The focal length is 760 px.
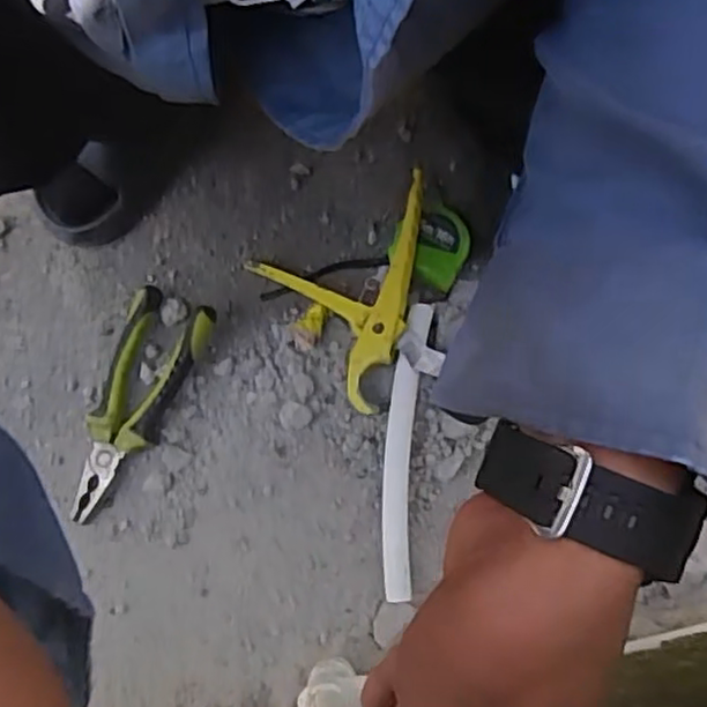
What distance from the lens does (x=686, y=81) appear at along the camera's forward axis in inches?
9.00

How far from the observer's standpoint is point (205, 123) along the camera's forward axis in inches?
27.95

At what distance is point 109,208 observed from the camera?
657 millimetres

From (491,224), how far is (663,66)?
0.446m

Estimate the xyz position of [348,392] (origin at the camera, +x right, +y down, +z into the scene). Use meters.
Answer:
(-0.004, 0.032, 0.618)

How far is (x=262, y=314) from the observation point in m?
0.662

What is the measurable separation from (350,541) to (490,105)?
0.396 meters

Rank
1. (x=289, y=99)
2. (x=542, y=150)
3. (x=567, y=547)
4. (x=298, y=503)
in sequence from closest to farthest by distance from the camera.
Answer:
1. (x=567, y=547)
2. (x=542, y=150)
3. (x=289, y=99)
4. (x=298, y=503)

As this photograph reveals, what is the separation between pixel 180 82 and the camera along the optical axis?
1.100 feet

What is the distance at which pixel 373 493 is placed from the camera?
2.020 feet

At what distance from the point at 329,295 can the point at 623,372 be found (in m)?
0.439

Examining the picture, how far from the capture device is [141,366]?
636 mm

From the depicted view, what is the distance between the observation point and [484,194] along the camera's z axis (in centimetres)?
68.2

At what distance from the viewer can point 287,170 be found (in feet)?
2.268

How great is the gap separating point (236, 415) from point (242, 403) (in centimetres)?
1.2

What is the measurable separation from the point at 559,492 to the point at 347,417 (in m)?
0.421

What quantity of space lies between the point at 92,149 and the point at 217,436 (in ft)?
0.886

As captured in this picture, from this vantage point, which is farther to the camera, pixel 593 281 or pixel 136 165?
pixel 136 165

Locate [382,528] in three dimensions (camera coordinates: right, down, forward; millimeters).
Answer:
(23, 139, 601)

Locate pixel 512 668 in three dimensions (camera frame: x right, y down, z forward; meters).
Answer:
(0.042, 0.084, 0.202)

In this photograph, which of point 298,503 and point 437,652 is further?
point 298,503

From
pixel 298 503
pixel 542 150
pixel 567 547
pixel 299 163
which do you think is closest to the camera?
pixel 567 547

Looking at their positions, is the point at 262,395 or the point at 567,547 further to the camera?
the point at 262,395
